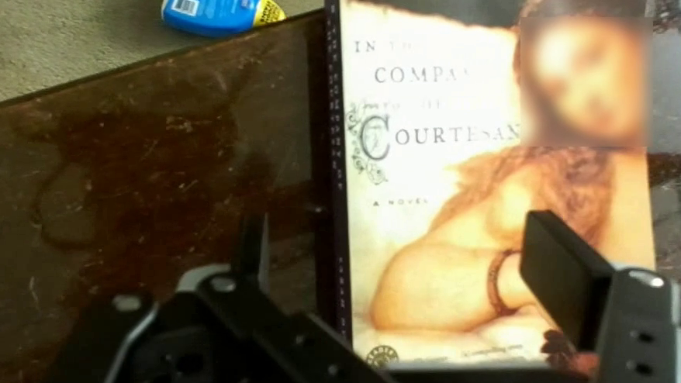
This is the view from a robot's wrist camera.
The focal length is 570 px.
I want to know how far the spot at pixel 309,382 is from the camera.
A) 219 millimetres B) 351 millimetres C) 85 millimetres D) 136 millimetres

C

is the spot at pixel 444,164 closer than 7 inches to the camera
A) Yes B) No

B

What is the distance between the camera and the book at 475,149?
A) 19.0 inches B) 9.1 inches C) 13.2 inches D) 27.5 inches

B

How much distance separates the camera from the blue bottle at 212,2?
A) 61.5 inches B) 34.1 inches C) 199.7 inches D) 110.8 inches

B

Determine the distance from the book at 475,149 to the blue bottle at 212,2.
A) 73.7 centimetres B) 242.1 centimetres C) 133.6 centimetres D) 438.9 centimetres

A

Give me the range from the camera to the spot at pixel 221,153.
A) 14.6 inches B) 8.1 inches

B

